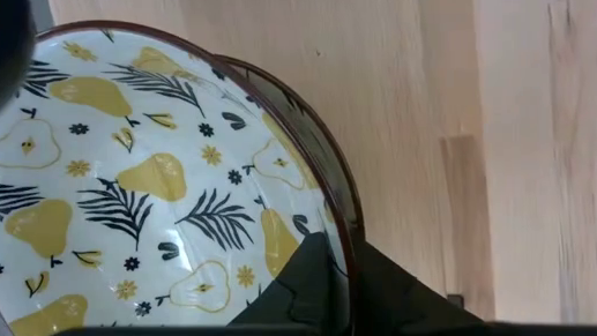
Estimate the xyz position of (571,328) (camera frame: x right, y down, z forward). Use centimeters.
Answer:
(2.6, 1.6, 3.5)

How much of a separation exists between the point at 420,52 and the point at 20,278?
0.277 metres

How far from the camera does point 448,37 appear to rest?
0.899 feet

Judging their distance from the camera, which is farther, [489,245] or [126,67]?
[489,245]

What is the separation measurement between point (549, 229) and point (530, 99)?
95 mm

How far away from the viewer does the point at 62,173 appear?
14.8cm

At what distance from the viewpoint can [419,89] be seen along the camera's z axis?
287mm

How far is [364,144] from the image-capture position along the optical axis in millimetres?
311

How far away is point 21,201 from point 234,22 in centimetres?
24.4

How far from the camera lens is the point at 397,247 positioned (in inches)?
12.35

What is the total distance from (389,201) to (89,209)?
8.91 inches

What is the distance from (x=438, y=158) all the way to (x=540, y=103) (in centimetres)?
7.7

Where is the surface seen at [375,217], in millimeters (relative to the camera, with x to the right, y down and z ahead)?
(66, 43, 317)

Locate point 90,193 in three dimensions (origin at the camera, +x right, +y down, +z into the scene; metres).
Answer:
(-0.084, 0.010, 0.151)

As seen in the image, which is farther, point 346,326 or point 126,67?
point 126,67

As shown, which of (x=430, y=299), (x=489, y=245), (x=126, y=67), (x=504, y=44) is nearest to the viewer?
(x=430, y=299)

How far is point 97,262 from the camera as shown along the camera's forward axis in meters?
0.153

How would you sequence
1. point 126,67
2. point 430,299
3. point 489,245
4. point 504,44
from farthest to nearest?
point 489,245, point 504,44, point 126,67, point 430,299

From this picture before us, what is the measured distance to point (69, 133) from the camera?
0.144 metres

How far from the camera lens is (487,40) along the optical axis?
265 mm

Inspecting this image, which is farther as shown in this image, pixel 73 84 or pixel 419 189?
pixel 419 189

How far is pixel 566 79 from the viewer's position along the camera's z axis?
0.250m

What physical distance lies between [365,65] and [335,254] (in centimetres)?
23.8
